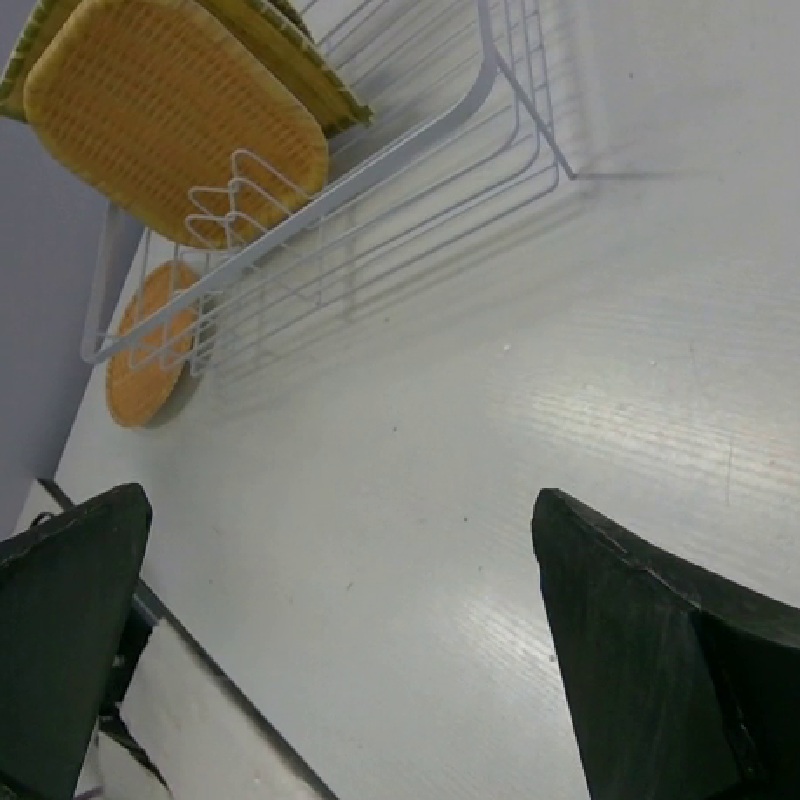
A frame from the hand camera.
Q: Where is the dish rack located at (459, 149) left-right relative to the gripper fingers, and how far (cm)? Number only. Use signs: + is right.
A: 6.7
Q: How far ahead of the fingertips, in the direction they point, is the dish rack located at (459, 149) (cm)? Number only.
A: 34.9
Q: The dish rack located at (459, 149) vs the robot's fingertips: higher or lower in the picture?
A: higher
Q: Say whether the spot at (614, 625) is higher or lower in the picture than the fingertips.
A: lower
